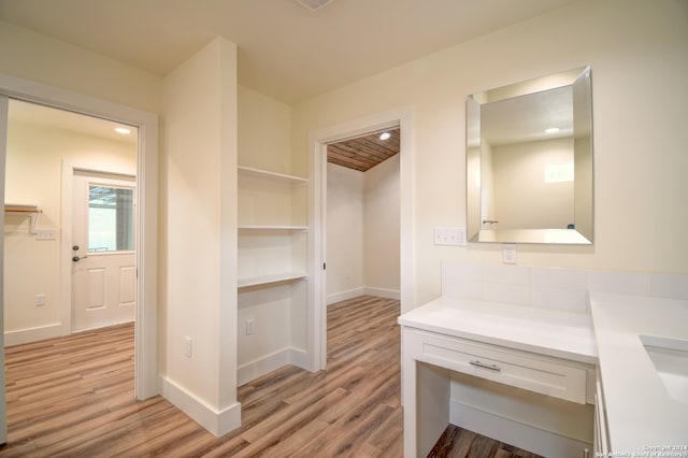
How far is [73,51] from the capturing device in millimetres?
2021

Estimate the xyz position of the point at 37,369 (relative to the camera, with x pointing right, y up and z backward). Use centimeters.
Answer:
(-280, -128, -283)

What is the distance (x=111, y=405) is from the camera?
2227mm

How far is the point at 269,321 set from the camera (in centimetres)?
280

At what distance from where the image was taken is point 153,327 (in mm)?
2369

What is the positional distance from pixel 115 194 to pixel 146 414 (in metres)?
3.29

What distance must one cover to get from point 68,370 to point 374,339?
298 centimetres

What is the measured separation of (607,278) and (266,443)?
6.80 ft

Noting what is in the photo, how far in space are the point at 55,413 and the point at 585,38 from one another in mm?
3997

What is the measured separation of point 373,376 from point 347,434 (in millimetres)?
820

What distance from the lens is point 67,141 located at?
12.4 ft

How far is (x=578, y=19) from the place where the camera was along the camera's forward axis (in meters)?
1.63

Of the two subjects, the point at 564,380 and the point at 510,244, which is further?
the point at 510,244

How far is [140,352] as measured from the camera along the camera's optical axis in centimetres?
232

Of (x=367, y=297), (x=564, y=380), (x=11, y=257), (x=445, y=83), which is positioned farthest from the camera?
(x=367, y=297)

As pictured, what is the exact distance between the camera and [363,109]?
8.13ft

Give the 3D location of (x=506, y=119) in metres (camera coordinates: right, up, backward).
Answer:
(0.98, 0.66, -1.87)

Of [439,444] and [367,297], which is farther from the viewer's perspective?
[367,297]

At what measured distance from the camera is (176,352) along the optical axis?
2.26 m

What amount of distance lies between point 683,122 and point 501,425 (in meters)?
1.82

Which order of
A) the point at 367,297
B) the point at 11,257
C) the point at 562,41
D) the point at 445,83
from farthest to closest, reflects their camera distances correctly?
the point at 367,297 > the point at 11,257 > the point at 445,83 > the point at 562,41

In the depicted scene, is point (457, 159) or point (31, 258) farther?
point (31, 258)

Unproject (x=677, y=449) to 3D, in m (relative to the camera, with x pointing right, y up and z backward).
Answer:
(0.49, -0.32, -0.45)
